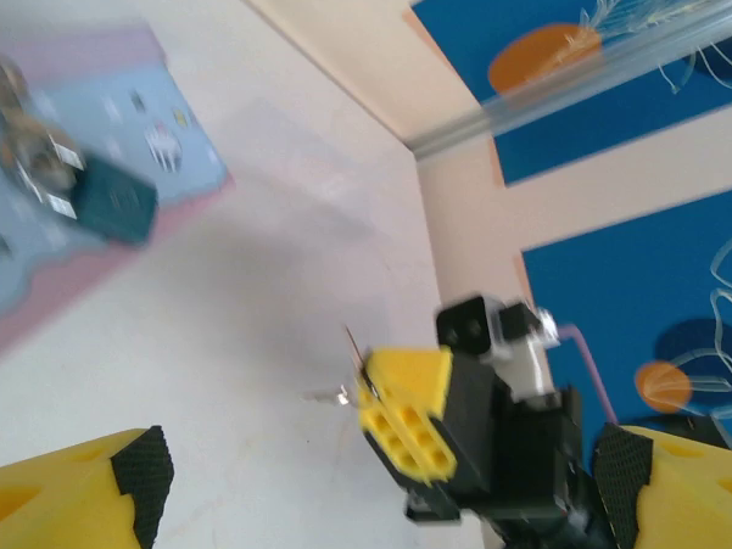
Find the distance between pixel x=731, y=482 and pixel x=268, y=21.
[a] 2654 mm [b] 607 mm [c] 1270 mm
b
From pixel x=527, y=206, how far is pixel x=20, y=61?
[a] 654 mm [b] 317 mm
a
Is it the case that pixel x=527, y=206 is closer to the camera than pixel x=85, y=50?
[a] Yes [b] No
b
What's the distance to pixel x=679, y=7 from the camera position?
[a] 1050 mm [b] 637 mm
b
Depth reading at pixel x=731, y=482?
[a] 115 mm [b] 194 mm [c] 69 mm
c
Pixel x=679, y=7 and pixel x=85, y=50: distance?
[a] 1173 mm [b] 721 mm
b
